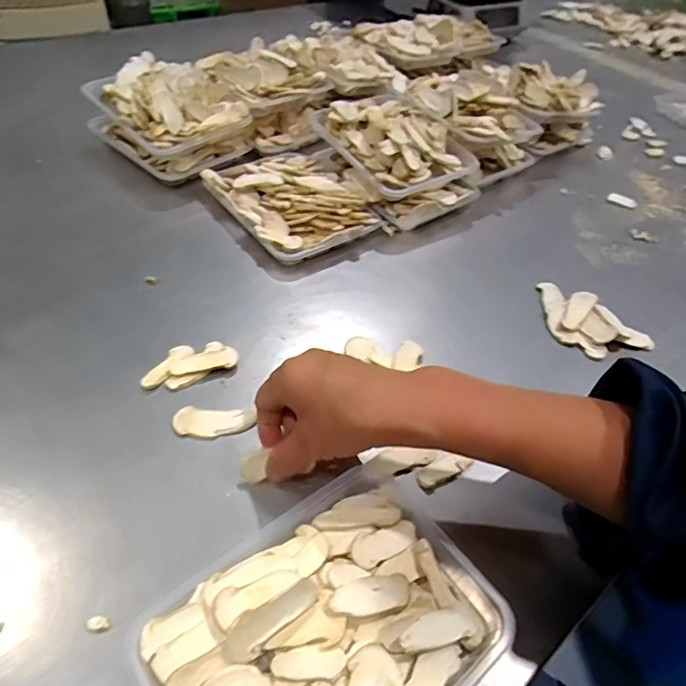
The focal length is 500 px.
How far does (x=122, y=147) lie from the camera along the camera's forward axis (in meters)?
0.608

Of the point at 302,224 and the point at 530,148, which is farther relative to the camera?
the point at 530,148

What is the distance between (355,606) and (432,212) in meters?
0.419

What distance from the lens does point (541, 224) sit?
601 millimetres

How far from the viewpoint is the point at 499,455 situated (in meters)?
0.283

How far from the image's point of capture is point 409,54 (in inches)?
28.95

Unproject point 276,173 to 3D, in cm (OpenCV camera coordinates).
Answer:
(-7.5, -19.0, 56.4)

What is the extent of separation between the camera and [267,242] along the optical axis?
50.5 centimetres

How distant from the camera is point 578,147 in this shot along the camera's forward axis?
74.2 cm

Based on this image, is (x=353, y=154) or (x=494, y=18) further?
(x=494, y=18)

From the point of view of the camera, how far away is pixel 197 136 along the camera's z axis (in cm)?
56.8

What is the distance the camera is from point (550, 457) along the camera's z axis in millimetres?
277

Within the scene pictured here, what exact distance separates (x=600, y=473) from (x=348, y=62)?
62.5 centimetres

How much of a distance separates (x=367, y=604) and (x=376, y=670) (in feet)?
0.105

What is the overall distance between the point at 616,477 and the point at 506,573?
107 millimetres

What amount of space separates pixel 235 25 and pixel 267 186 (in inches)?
29.19

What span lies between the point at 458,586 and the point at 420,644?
0.049 meters

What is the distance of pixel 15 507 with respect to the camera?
47.3cm

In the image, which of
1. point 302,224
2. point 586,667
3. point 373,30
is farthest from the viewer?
point 586,667

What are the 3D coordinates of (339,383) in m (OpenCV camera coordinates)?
(-0.002, 0.024, 0.297)

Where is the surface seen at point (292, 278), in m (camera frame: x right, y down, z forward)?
(-0.052, -0.066, 0.515)

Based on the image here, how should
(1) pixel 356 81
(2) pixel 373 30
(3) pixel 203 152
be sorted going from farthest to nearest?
(2) pixel 373 30
(1) pixel 356 81
(3) pixel 203 152

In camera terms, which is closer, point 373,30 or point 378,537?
point 378,537
